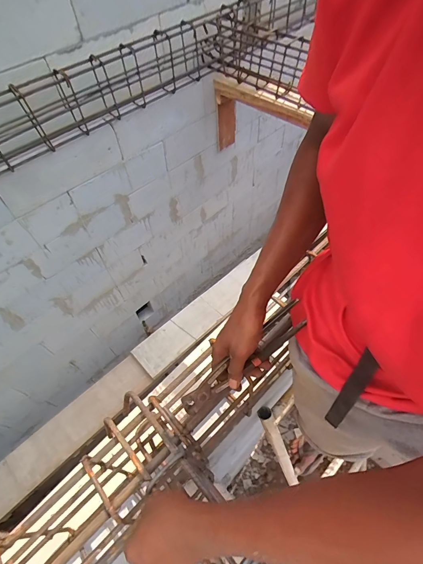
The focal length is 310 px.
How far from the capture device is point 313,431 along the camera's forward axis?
0.689 metres

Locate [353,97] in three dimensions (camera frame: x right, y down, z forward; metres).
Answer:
(0.099, -0.128, 0.218)

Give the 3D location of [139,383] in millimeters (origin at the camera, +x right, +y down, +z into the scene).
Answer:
(-584, 830, 2469)

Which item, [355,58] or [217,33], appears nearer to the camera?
[355,58]

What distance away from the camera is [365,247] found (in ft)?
0.869

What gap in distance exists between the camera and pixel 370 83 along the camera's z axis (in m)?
0.202

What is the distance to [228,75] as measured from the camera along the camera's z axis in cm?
186.9

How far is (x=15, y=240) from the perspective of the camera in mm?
1620

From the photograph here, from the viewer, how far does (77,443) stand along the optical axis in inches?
88.46

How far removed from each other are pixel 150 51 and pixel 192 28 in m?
0.283

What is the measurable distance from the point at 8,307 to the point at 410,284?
2.103 m

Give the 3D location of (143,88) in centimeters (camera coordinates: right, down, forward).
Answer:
(-34.6, -98.7, 159.6)

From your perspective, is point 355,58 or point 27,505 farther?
point 27,505

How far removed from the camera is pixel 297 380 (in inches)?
26.16

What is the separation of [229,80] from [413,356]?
2.026 m

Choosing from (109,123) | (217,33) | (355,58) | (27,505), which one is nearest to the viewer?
(355,58)

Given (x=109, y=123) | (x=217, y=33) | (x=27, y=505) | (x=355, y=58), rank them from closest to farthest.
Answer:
(x=355, y=58)
(x=109, y=123)
(x=217, y=33)
(x=27, y=505)

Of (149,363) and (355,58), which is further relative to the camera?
(149,363)

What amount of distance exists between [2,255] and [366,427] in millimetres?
1809

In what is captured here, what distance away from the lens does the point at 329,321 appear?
0.464 metres

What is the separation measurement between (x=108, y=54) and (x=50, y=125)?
1.392ft

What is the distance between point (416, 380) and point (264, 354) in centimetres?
25.7

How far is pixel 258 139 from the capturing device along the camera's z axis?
8.397ft
